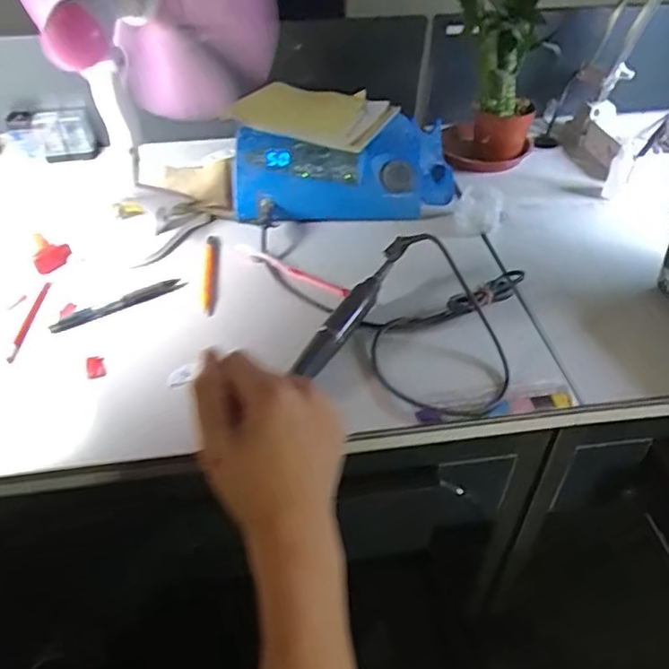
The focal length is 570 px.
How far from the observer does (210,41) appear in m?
0.63

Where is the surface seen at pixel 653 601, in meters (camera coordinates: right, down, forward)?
(0.443, 0.371, 0.793)

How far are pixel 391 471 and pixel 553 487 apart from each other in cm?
18.0

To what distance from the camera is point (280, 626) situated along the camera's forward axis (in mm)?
291

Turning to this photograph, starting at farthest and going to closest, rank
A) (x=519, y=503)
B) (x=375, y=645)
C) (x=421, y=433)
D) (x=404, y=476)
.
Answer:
(x=375, y=645)
(x=519, y=503)
(x=404, y=476)
(x=421, y=433)

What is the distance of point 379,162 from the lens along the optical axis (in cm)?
61.3

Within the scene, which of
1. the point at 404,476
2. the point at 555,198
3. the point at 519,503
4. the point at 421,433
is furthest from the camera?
the point at 555,198

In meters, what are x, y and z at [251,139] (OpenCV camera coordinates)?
(-0.090, -0.211, 0.616)

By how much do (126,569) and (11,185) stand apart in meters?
0.59

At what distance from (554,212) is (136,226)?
1.578ft

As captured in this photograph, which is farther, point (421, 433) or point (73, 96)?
point (73, 96)

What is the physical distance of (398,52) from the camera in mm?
754

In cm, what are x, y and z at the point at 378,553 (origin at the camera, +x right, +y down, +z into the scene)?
(4.5, 22.1, 57.4)

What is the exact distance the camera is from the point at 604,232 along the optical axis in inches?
25.08

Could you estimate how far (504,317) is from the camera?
537 mm

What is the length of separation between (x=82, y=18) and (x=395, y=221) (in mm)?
350

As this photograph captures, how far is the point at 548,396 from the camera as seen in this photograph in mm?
463

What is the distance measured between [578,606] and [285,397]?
0.70m

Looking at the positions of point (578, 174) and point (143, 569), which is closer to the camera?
point (143, 569)

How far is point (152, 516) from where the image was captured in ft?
1.68

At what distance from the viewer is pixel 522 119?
2.318 feet

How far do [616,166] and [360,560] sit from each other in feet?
1.75
